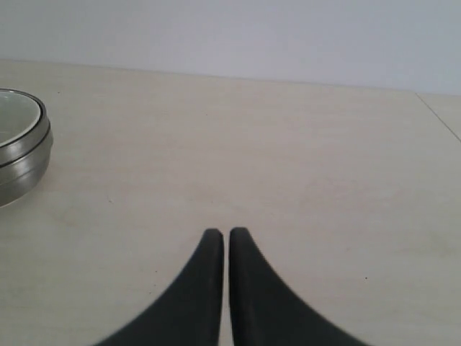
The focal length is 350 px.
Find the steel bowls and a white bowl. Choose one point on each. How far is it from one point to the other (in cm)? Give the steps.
Steel bowls: at (21, 161), depth ~ 32.9 cm
White bowl: at (13, 117), depth ~ 37.5 cm
Gap in the image plane ~ 5.7 cm
Depth gap = 37.5 - 32.9 = 4.6 cm
Distance = sqrt(gap in the image plane**2 + depth gap**2) = sqrt(5.7**2 + 4.6**2) = 7.3 cm
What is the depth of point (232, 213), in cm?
37.2
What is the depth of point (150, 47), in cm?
64.0
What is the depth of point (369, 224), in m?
0.377
